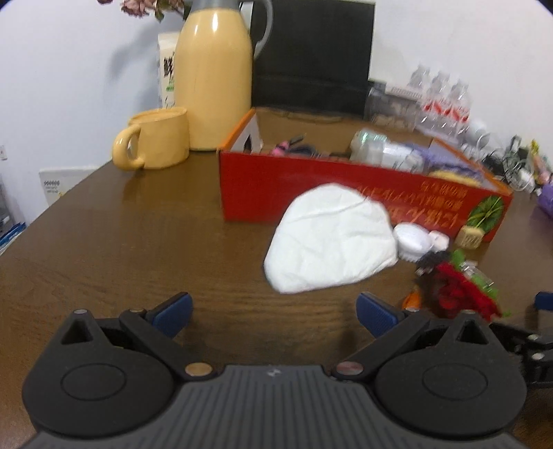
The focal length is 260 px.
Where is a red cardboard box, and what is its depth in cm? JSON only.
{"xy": [260, 184], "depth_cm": 21.6}
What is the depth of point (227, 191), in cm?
22.3
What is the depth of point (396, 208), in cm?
22.2
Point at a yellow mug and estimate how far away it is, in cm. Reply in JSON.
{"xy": [158, 136], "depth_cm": 32.2}
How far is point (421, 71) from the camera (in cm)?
47.1
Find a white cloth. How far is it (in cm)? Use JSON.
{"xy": [333, 236], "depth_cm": 19.1}
